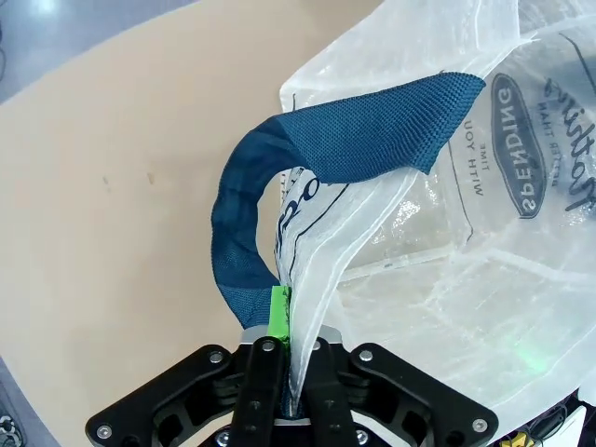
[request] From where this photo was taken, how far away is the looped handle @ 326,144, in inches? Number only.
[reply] 4.7
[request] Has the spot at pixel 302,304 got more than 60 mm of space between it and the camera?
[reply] Yes.
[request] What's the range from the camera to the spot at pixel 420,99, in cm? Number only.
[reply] 9.6
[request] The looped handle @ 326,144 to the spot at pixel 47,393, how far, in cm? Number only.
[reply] 54.7
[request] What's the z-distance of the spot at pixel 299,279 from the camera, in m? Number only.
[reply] 0.122
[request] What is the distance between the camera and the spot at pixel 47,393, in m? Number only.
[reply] 0.368
